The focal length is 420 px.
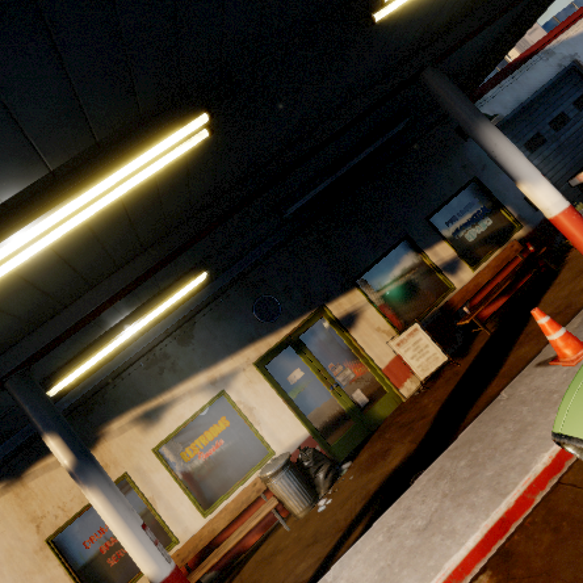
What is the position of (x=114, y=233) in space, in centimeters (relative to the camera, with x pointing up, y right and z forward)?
(52, -159, 363)

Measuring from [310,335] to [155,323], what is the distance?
3.13 m

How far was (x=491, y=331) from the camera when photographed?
28.8ft

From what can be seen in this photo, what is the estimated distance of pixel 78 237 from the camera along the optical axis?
10.6 ft

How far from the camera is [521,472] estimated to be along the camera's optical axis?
419 cm

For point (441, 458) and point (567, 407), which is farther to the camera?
point (441, 458)

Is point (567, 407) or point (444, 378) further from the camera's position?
point (444, 378)

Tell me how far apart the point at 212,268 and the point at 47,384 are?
3188 mm

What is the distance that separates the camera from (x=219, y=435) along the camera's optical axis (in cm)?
784

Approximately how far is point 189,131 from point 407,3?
2.87 meters

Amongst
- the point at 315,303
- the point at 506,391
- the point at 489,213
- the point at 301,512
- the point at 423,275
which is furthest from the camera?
the point at 489,213

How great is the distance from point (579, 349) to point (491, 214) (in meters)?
5.62

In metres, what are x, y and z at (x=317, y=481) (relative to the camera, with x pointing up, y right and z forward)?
(-3.40, 0.43, 7.50)

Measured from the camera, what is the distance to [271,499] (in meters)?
7.46

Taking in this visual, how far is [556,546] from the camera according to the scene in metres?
3.49

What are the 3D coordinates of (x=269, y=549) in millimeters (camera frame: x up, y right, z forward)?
(-4349, -387, 6931)

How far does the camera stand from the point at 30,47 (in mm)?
1733

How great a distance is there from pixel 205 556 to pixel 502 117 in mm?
12684

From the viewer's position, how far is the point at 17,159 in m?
2.15

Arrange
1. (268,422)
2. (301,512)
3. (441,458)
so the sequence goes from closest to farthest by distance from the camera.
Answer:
(441,458)
(301,512)
(268,422)

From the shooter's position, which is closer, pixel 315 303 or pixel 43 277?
pixel 43 277

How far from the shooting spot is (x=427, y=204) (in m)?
9.88

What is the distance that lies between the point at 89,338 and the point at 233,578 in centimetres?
480
